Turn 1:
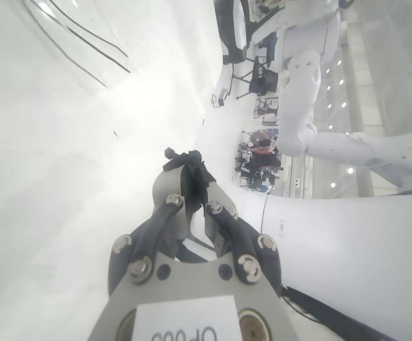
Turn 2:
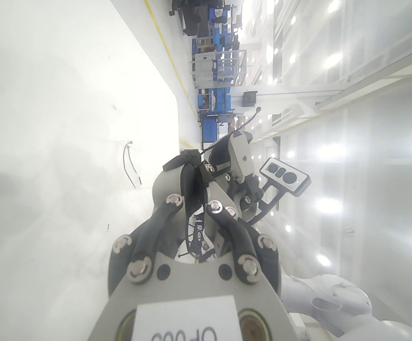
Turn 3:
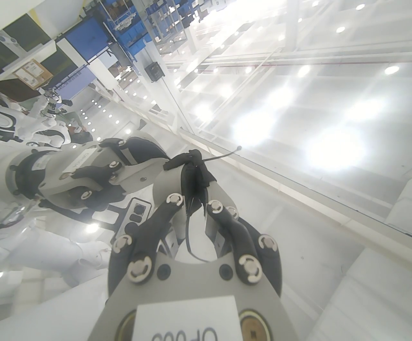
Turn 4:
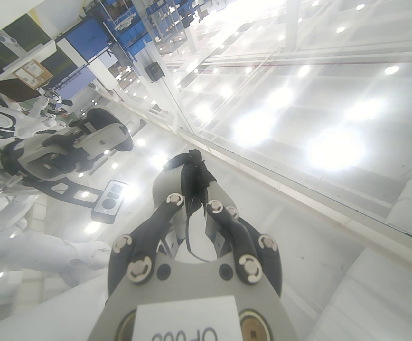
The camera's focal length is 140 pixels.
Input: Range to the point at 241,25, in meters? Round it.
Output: roughly 4.8 m
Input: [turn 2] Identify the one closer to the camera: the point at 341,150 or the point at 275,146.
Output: the point at 341,150
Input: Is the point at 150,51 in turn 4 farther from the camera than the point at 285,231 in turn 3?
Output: yep
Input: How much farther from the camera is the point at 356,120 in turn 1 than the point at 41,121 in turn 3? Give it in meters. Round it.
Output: 2.6 m
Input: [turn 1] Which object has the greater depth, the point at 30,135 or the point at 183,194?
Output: the point at 30,135
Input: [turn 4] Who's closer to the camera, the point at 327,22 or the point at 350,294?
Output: the point at 350,294
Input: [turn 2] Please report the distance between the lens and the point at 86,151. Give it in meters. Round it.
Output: roughly 0.2 m
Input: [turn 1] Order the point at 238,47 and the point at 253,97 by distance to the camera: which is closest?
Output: the point at 238,47
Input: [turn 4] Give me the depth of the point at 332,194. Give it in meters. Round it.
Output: roughly 2.7 m
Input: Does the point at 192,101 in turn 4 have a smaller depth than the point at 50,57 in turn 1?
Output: nope
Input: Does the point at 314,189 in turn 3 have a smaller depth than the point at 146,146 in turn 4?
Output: yep
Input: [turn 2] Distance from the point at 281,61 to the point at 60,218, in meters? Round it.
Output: roughly 6.8 m
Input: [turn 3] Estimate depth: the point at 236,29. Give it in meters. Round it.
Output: roughly 4.8 m
